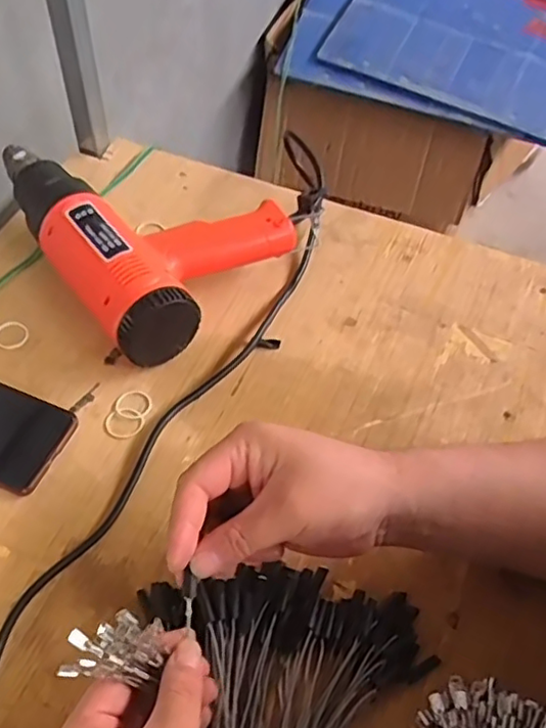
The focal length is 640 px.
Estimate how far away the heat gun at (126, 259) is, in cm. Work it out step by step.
Edges: (7, 146), (188, 345)
True span ≈ 24.1 cm
Apparent span = √((188 − 7)² + (345 − 146)²) = 269 px
Distance from the camera = focal length × true span ÷ apparent span = 640 × 24.1 ÷ 269 = 57.3 cm
